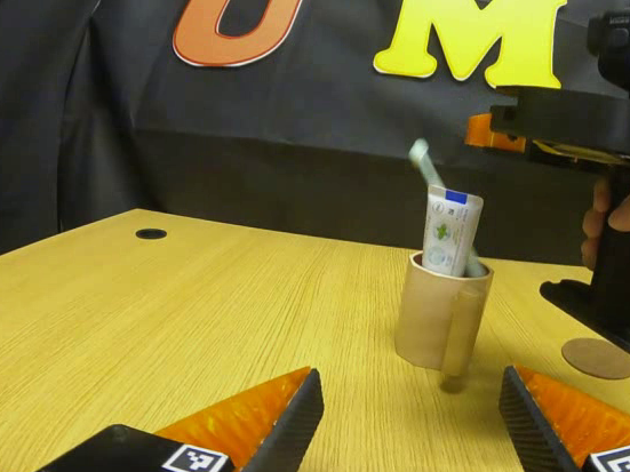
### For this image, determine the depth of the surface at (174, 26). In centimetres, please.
59.3

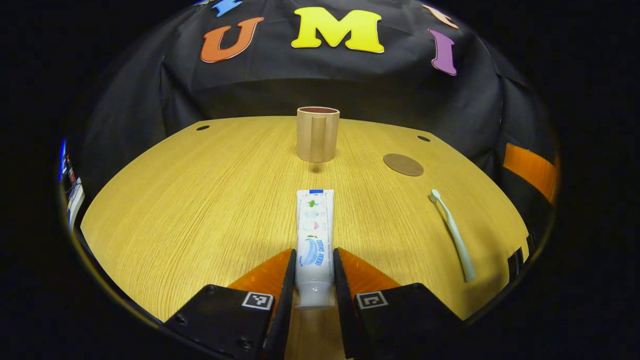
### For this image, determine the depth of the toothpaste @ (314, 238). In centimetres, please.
13.9

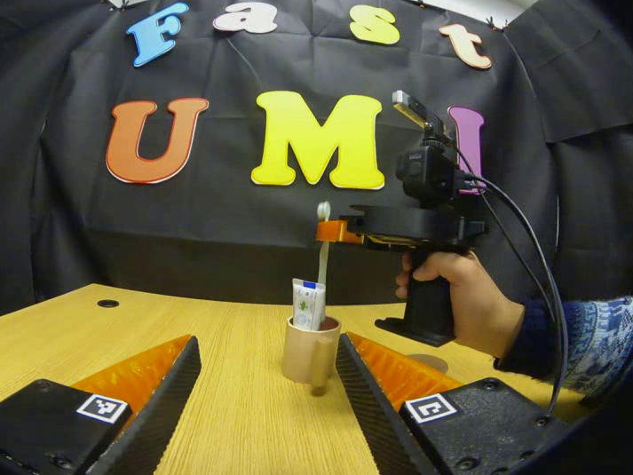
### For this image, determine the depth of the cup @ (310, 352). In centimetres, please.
32.4

